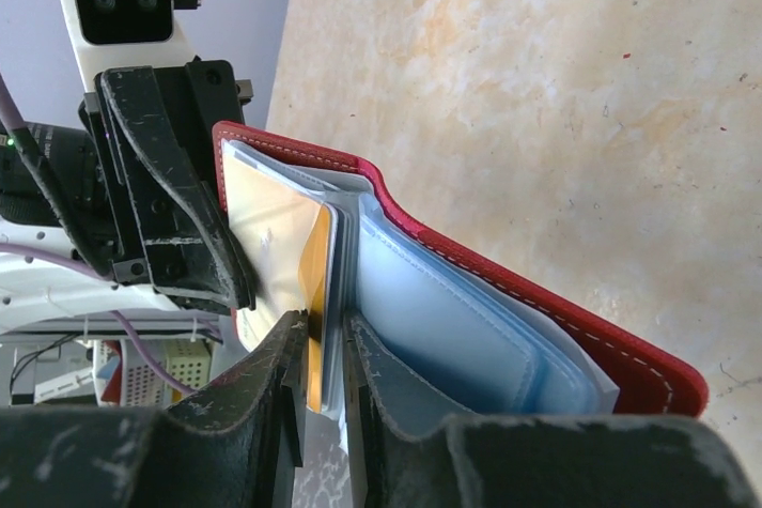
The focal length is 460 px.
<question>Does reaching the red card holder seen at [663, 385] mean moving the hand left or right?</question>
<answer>Right.</answer>
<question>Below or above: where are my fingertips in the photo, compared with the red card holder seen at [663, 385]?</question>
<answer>Above.</answer>
